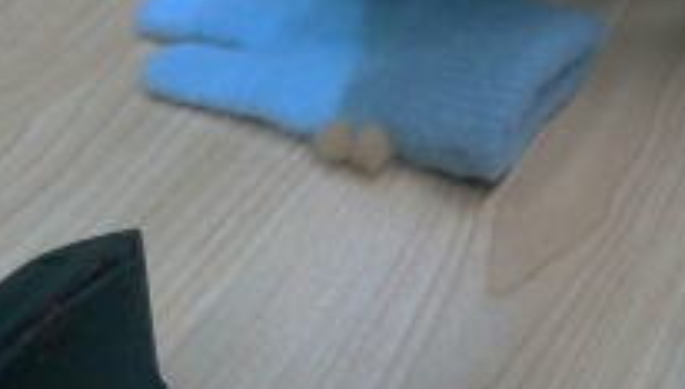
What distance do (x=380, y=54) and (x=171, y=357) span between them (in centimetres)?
8.9

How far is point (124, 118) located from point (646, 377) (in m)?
0.14

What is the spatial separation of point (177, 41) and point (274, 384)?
0.12m

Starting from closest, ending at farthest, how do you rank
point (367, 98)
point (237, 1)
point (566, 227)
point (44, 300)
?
point (44, 300) → point (566, 227) → point (367, 98) → point (237, 1)

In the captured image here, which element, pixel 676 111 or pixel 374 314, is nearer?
pixel 374 314

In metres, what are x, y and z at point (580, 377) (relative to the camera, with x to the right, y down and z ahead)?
(0.045, 0.034, 0.130)

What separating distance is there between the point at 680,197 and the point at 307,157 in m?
0.09

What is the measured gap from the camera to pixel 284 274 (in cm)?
15.6

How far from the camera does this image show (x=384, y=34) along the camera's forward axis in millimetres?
188

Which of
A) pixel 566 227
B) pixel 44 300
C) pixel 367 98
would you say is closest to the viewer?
pixel 44 300

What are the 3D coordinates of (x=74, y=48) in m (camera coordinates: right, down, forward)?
(-0.076, -0.042, 0.222)

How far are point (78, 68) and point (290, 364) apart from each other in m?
0.12

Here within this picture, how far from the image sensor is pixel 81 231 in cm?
17.1

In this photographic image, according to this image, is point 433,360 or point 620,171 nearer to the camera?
point 433,360

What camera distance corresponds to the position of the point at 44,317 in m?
0.07

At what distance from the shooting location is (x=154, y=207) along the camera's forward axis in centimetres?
17.4

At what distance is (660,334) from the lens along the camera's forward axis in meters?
0.13

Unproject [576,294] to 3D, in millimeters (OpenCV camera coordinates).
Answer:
(48, 20, 143)

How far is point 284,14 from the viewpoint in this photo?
204mm

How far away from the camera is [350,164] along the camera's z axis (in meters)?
0.18

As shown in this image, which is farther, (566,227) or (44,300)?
(566,227)

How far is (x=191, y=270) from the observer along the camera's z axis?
6.27 inches
